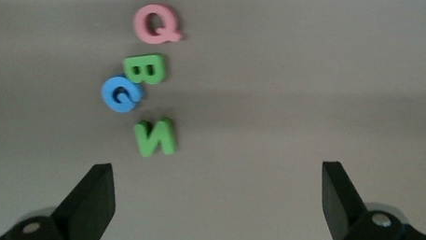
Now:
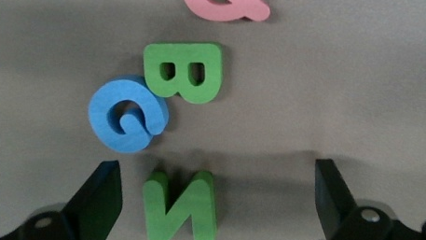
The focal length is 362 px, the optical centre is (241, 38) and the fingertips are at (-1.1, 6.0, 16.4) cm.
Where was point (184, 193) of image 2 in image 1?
[155, 129]
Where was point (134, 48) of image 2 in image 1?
[119, 60]
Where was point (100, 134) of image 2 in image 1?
[109, 105]
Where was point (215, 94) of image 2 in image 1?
[162, 78]
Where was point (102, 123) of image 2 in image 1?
[109, 99]
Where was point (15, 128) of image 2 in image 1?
[66, 106]
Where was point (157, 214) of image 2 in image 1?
[143, 140]
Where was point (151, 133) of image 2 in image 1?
[134, 101]
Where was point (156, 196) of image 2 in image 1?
[141, 132]
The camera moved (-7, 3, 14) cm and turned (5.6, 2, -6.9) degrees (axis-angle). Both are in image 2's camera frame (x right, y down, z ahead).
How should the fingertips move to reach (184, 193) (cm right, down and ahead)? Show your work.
Same point in image 1: (155, 129)
Lens distortion: small
With the camera's turn undone = (155, 129) rotated by (-5.6, -2, 6.9) degrees = (126, 156)
Parallax in x = 126 - 184 = -58 px
Pixels from centre = 126 - 241 = -115 px
Depth = (focal length * move right - pixels from centre * move ahead) / parallax = (362 * (-7) - (-115) * 14) / (-58) = (-2534 - (-1610)) / (-58) = -924 / (-58) = 15.9 cm
Right of the camera = (x - centre x) * depth / focal length = (184 - 241) * 15.9 / 362 = -2.5 cm
Down from the camera = (y - centre y) * depth / focal length = (193 - 38) * 15.9 / 362 = 6.8 cm
Offset = (right, down, depth) - fingertips = (-2.5, 6.8, 15.9) - (-1.1, 6.0, 16.4) = (-1.4, 0.8, -0.5) cm
Would closing now pinch that exact spot? yes
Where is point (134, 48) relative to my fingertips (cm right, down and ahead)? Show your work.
Same point in image 1: (119, 60)
Lens distortion: small, but the point shifts too little to triangulate reliably
Estimated depth ≈ 15.3 cm
Right of the camera = (x - centre x) * depth / focal length = (134 - 241) * 15.3 / 362 = -4.5 cm
Down from the camera = (y - centre y) * depth / focal length = (48 - 38) * 15.3 / 362 = 0.4 cm
Offset = (right, down, depth) - fingertips = (-4.5, 0.4, 15.3) - (-1.1, 6.0, 16.4) = (-3.4, -5.6, -1.1) cm
Would closing now pinch that exact spot? no
